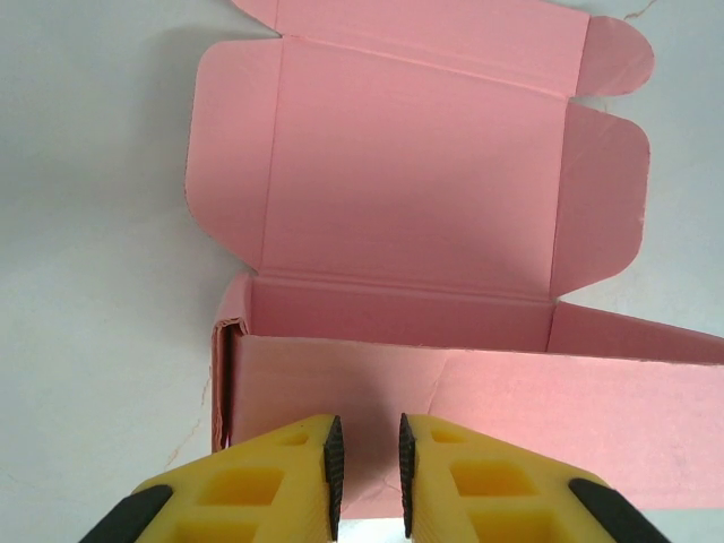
Q1. Is the spot at (306,19) nearer the camera than the spot at (375,416) is? Yes or no?
A1. no

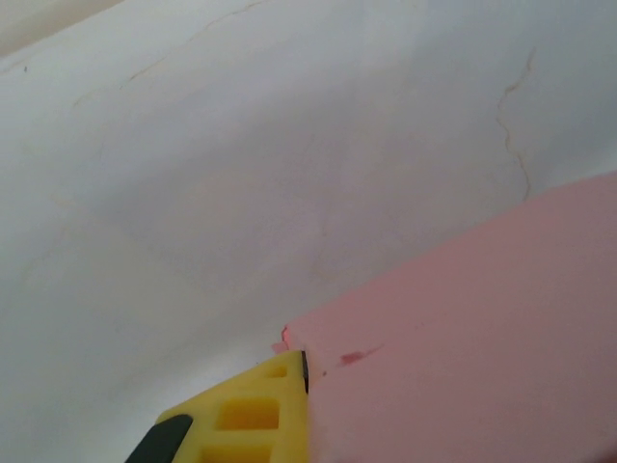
Q2. Is the spot at (383,208) nearer the camera than the spot at (294,363) is? Yes or no?
A2. no

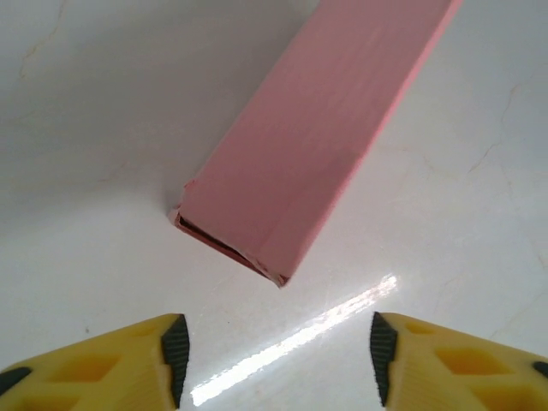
Q3. Is the spot at (165,260) nearer the camera than the spot at (401,131) is? Yes or no?
A3. yes

